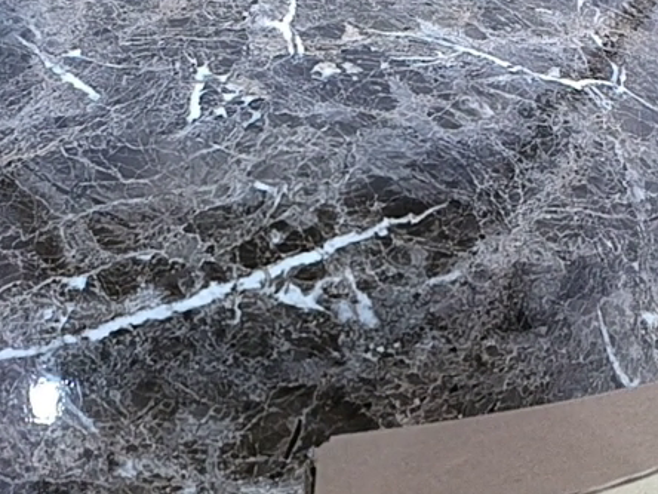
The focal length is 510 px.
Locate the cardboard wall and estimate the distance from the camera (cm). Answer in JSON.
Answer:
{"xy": [563, 476], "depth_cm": 8.7}

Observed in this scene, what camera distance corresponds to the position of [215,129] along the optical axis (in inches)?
9.52

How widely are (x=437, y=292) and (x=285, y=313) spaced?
0.069m

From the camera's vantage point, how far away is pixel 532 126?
0.277 meters

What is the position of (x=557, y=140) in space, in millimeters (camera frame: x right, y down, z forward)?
(136, -63, 276)

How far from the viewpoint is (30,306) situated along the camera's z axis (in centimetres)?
19.3

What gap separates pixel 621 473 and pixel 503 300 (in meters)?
0.149

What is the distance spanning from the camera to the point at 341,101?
0.261 metres

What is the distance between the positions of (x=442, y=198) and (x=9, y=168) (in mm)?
217

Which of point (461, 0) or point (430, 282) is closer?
point (430, 282)

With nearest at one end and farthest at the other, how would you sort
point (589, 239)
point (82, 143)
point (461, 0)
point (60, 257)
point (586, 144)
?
point (60, 257), point (82, 143), point (589, 239), point (586, 144), point (461, 0)

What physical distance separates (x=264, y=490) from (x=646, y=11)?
0.482 m

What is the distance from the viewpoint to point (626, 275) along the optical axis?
9.72 inches

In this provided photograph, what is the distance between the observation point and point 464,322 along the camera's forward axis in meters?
0.222

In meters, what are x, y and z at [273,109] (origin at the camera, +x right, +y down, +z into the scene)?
(-0.028, -0.070, 0.252)

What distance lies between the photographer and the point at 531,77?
0.967ft

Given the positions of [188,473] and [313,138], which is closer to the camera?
[188,473]

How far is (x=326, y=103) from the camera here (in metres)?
0.259
